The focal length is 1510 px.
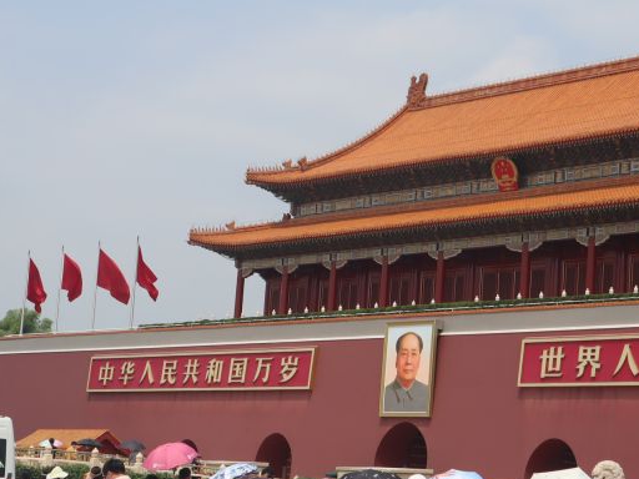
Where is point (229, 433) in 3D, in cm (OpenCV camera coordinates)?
(-200, 433, 3410)

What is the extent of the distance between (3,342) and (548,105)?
1741 centimetres

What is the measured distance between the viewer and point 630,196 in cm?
2753

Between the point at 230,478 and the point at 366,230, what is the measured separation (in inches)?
557

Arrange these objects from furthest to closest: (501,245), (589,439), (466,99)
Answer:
(466,99), (501,245), (589,439)

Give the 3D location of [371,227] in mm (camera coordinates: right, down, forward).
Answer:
(1155, -263, 33576)

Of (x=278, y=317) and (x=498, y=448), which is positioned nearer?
(x=498, y=448)

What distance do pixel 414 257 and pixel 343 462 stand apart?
5.44 m

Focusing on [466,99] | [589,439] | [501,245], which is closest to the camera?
[589,439]

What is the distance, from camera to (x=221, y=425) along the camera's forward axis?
34.4 metres

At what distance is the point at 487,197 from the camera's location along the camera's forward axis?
106 ft

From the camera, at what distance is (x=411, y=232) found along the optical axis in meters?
32.9

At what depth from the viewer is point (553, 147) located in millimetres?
30780

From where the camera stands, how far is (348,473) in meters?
15.7

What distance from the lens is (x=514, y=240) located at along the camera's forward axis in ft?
101

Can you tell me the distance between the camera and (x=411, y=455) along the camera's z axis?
30762 millimetres

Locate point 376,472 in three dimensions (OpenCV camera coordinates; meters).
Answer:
(0.60, 2.43, 15.82)

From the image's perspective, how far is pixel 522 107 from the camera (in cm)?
3529

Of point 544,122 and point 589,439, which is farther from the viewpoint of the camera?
point 544,122

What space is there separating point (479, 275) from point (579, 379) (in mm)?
6610

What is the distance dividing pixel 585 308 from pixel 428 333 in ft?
13.1

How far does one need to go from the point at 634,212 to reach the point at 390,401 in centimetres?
613

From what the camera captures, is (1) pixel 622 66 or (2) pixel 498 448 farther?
(1) pixel 622 66
